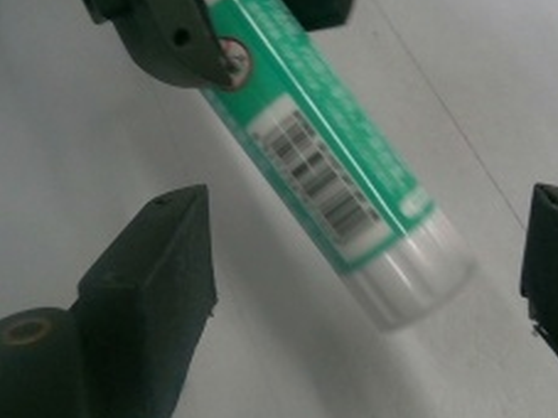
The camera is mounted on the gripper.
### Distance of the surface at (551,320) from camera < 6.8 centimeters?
no

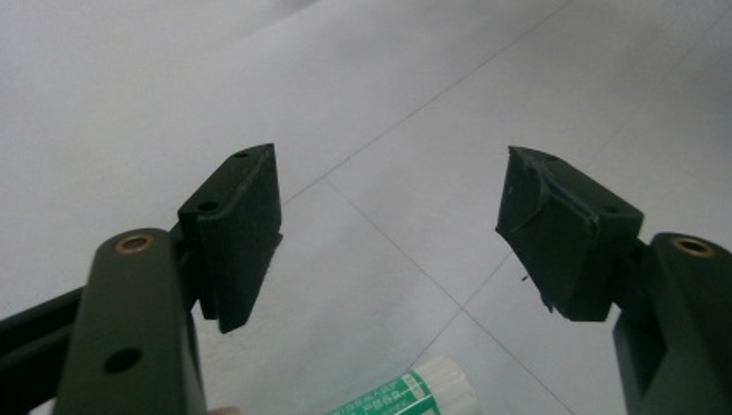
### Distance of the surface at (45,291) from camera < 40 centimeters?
yes

